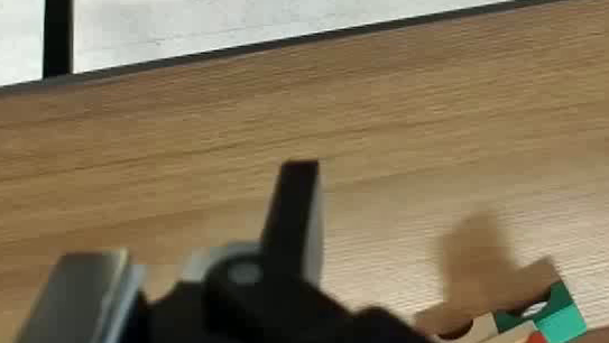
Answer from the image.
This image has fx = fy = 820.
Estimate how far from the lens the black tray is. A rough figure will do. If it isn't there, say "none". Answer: none
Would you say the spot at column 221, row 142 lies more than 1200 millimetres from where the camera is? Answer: no
